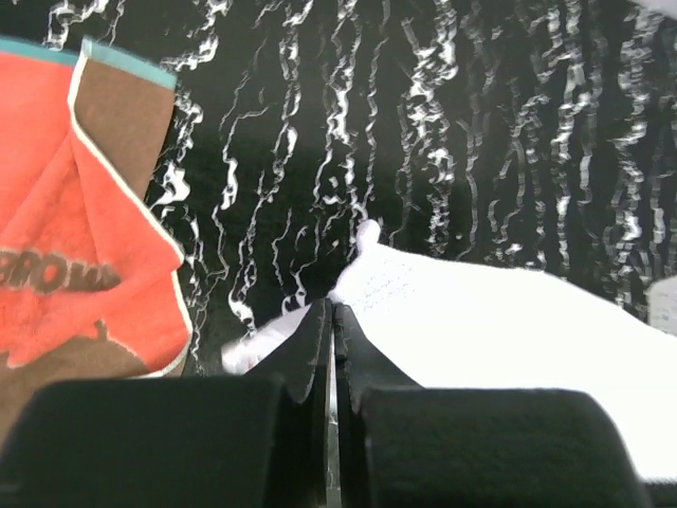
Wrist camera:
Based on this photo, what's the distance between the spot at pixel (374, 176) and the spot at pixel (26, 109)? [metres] 0.344
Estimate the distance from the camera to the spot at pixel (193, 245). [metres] 0.408
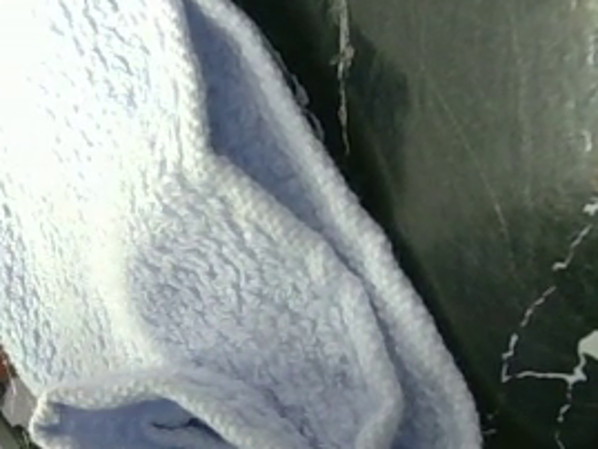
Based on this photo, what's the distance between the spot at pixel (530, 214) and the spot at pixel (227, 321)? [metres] 0.043
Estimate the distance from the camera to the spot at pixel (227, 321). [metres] 0.112
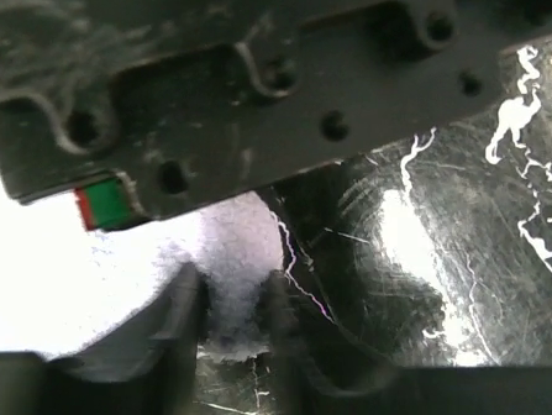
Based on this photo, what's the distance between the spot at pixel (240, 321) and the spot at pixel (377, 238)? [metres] 0.051
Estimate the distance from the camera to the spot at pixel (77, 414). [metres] 0.038
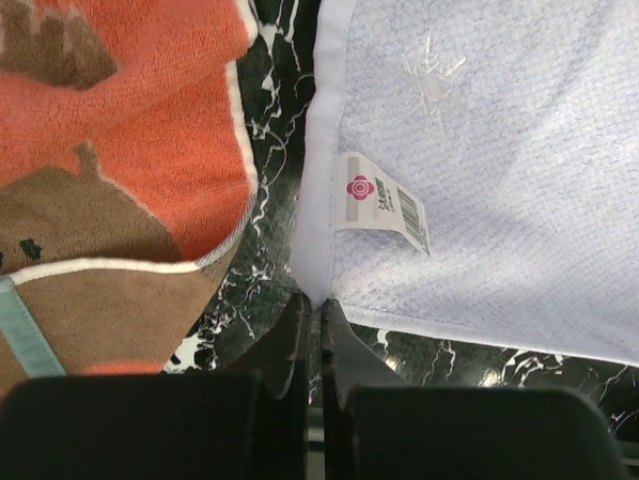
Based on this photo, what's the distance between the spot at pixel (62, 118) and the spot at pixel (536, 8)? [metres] 0.207
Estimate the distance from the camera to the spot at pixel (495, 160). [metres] 0.211
